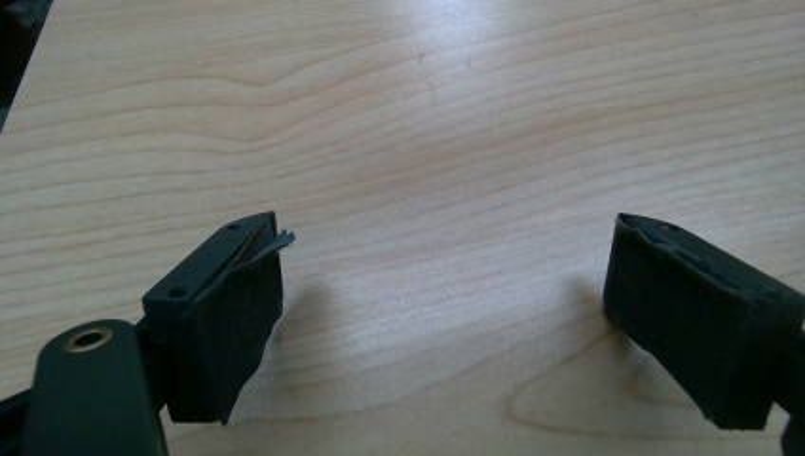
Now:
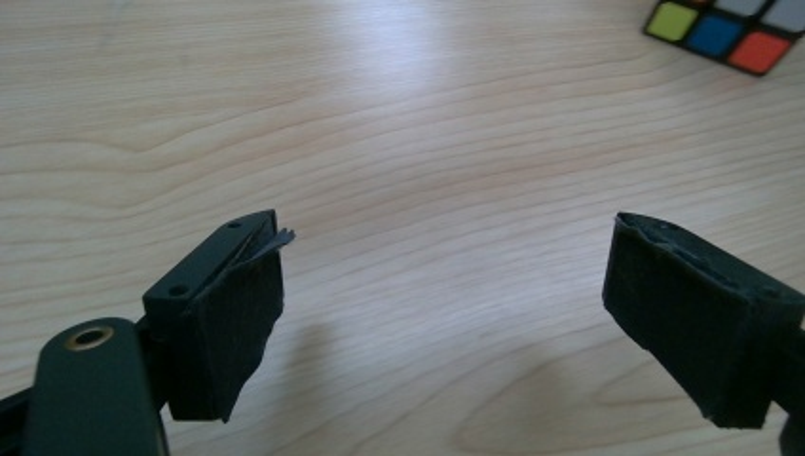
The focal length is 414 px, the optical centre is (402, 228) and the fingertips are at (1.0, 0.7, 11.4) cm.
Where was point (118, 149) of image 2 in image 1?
[240, 83]
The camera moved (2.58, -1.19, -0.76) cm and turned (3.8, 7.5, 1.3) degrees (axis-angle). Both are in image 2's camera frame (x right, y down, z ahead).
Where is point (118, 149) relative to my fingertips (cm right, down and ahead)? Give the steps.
In image 1: (240, 83)
Lens distortion: small
Without the rotation = (240, 83) rotated by (-3.8, -7.5, -1.3) degrees = (175, 110)
Parallax in x = 175 - 118 = 57 px
Pixels from centre = 175 - 402 = -227 px
Depth = (focal length * move right - pixels from centre * move ahead) / parallax = (414 * 2.58 - (-227) * (-0.76)) / 57 = (1068.12 - 172.52) / 57 = 895.6 / 57 = 15.7 cm
Right of the camera = (x - centre x) * depth / focal length = (118 - 402) * 15.7 / 414 = -10.8 cm
Down from the camera = (y - centre y) * depth / focal length = (149 - 228) * 15.7 / 414 = -3.0 cm
Offset = (right, down, depth) - fingertips = (-10.8, -3.0, 15.7) - (1.0, 0.7, 11.4) = (-11.8, -3.7, 4.3) cm
Is that point where the fingertips would close? no
